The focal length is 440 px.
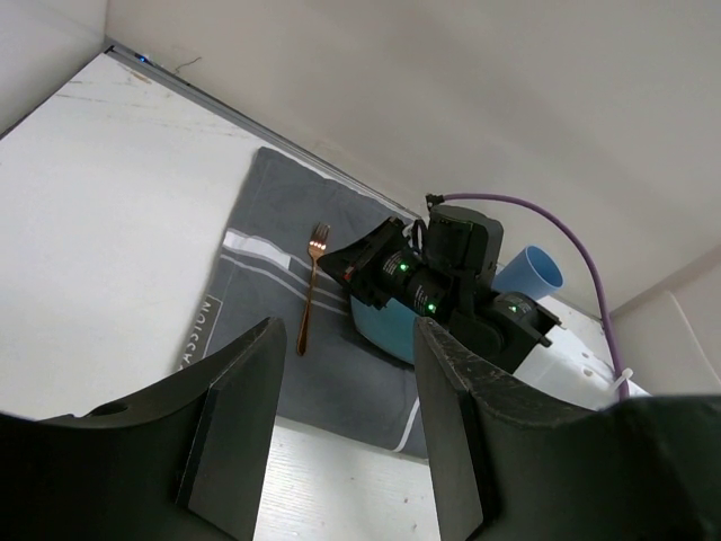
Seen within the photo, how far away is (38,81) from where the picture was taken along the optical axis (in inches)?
20.45

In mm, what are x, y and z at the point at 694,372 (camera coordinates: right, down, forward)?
(648, 187, 854)

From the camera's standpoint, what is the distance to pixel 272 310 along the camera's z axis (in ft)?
1.69

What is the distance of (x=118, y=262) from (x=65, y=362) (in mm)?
118

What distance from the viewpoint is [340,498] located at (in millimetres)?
444

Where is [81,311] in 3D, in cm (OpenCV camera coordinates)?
(-26.1, 3.2, 40.4)

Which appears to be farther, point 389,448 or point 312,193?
point 312,193

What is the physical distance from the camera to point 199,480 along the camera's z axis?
75mm

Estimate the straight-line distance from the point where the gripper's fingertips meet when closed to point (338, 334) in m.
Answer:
0.41

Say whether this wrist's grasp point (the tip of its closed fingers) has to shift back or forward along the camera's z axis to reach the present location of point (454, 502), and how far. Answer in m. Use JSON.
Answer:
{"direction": "back", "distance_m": 0.064}

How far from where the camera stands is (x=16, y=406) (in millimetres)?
340

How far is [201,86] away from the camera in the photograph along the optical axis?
0.69 meters

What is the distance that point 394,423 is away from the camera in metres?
0.52

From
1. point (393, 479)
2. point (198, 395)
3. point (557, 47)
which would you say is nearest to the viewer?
point (198, 395)

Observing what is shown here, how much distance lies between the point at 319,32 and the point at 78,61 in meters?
0.33

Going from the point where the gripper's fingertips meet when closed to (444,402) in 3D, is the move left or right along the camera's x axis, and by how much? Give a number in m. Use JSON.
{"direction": "right", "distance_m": 0.023}

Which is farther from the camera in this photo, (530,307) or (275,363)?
(530,307)

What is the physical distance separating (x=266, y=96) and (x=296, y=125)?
0.07m

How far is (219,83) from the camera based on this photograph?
687 millimetres

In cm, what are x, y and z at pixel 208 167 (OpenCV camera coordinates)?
(-21.1, -15.0, 60.0)

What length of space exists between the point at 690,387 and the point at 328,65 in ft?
2.93

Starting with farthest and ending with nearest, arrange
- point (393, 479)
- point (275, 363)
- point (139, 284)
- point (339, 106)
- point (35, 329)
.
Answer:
point (339, 106) > point (393, 479) > point (139, 284) > point (35, 329) > point (275, 363)

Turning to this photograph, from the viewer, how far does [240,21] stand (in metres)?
0.62

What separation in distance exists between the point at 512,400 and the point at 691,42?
767mm

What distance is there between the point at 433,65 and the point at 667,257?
65.3cm

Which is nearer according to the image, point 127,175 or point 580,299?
point 127,175

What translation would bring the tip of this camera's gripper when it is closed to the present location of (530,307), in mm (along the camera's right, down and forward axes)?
(166, 13, 275)
